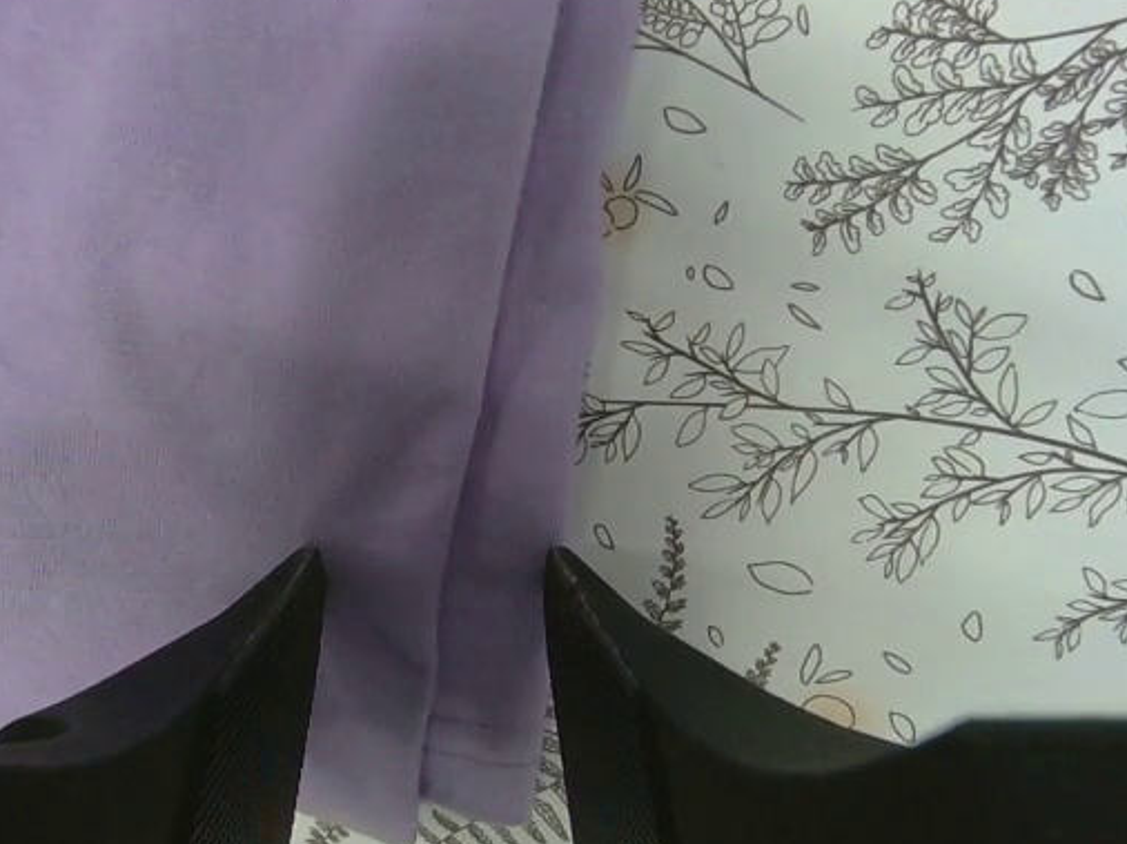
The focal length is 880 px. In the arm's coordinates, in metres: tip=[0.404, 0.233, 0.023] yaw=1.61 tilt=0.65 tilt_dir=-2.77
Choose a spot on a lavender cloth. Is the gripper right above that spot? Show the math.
Lavender cloth: at (163, 237)
Going straight down, the gripper lands at: (431, 569)
Error right in the image: about -0.040 m
Error up in the image: about 0.055 m
Image right, in the arm's axes = (cos(yaw), sin(yaw)) = (cos(1.61), sin(1.61)) = (-0.039, 0.999)
Image up, in the arm's axes = (-sin(yaw), cos(yaw)) = (-0.999, -0.039)
Move = error right * image right + error up * image up = -0.040 * (-0.039, 0.999) + 0.055 * (-0.999, -0.039) = (-0.053, -0.042) m
Goal = tip + move = (0.404, 0.233) + (-0.053, -0.042) = (0.351, 0.191) m
Length of the move = sqrt((-0.053)^2 + (-0.042)^2) = 0.068 m
Lined up (within 0.02 m)? 0.068 >= 0.02, so no
